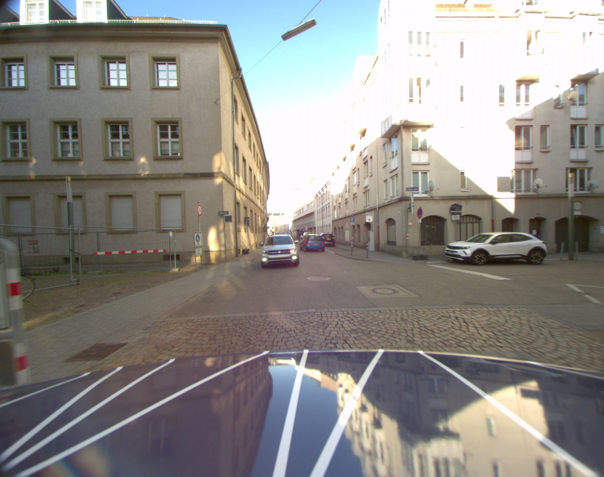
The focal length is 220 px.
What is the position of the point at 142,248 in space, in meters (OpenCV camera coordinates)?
(-9.28, 0.59, 13.14)

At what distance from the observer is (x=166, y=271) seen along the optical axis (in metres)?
10.4

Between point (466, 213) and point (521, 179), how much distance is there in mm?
4338

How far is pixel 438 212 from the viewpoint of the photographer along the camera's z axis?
13.3 m

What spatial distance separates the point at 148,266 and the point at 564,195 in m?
25.3

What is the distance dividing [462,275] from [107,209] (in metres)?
18.2

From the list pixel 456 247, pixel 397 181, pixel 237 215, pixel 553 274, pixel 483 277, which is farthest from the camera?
pixel 237 215

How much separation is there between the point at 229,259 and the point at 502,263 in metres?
14.5

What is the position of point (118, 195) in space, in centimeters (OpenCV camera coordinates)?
(-1052, -248, 1299)

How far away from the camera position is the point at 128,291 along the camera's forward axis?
711 centimetres

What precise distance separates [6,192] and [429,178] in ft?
80.2

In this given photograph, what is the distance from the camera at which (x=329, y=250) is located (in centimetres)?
2158

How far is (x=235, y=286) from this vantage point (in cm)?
756

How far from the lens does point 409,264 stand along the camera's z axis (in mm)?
11740

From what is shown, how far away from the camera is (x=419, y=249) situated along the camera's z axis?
13315mm

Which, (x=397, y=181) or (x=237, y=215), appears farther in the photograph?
(x=237, y=215)

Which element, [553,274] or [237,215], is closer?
[553,274]

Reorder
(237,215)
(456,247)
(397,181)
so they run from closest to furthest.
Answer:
(456,247) → (397,181) → (237,215)

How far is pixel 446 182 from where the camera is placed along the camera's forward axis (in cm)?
1327

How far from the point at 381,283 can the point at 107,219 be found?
15.1 metres

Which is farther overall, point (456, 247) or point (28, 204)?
point (28, 204)

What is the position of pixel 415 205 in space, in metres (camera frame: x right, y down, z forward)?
(6.88, -1.97, 13.27)

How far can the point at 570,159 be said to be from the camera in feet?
43.8
